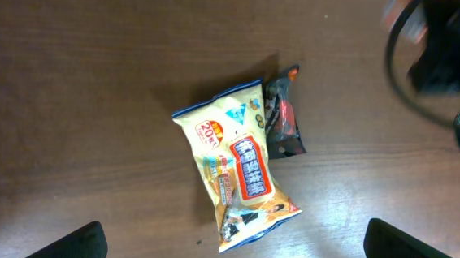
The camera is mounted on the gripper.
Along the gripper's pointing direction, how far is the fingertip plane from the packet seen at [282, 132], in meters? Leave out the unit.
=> 0.280
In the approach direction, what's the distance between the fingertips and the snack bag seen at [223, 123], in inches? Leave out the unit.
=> 10.3
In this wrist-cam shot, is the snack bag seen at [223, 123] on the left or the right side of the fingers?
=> left
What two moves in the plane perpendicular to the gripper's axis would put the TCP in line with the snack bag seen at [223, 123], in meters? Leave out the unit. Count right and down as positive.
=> (-0.019, 0.064)
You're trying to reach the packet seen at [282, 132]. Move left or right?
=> right
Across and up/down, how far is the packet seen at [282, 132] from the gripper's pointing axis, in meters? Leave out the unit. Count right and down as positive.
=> (0.065, 0.085)
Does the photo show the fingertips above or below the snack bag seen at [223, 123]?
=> below
